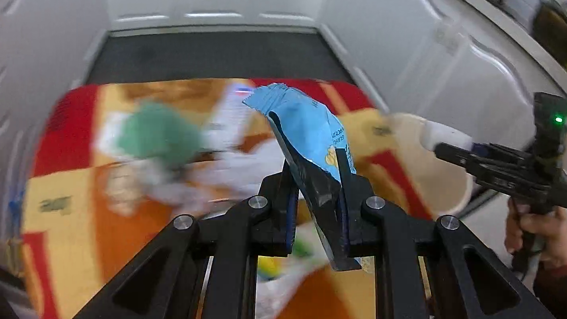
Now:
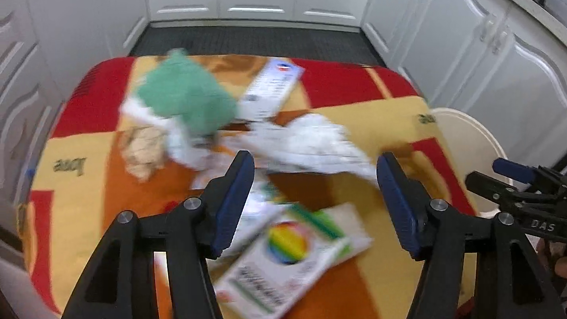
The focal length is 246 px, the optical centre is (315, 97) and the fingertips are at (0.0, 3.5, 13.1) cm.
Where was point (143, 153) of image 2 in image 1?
[123, 190]
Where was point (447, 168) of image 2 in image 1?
[404, 180]
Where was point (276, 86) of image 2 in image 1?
[238, 112]
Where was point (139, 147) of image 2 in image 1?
[118, 184]
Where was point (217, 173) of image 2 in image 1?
[191, 206]
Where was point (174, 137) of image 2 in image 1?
[150, 173]
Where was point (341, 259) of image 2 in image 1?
[313, 271]
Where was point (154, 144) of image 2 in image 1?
[133, 181]
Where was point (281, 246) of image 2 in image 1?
[263, 266]
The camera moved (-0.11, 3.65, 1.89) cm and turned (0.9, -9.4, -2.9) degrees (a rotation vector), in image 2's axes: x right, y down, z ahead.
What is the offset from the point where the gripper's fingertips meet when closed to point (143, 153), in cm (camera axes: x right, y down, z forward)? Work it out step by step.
Match in image 1: (123, 190)
Lens distortion: too large to triangulate
Depth by eye ≈ 19.0 cm
Right of the camera ≈ -16.6 cm
Down from the camera ≈ 5.3 cm
From the fingertips = (right, down, depth) − fingertips = (-16.6, 5.3, 19.0) − (0.0, 3.5, 13.1) = (-16.6, 1.8, 5.9) cm
Would the fingertips close on that exact spot? no
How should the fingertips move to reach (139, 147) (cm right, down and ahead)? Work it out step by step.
Match in image 1: (118, 184)
Lens distortion: too large to triangulate
Depth by eye ≈ 19.0 cm
Right of the camera ≈ -17.1 cm
Down from the camera ≈ 4.8 cm
From the fingertips = (right, down, depth) − fingertips = (-17.1, 4.8, 19.0) − (0.0, 3.5, 13.1) = (-17.1, 1.3, 5.9) cm
Would the fingertips close on that exact spot? no
